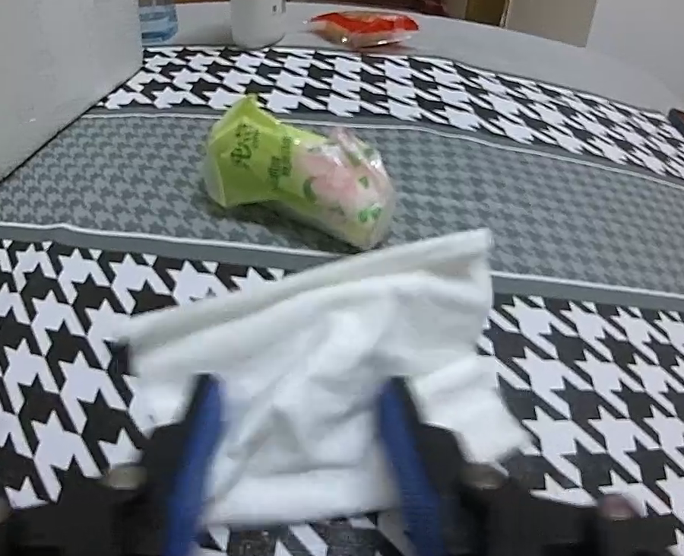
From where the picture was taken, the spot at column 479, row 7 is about 234 cm away.
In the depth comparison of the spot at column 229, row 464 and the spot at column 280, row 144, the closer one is the spot at column 229, row 464.
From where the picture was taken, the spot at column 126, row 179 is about 20 cm away.
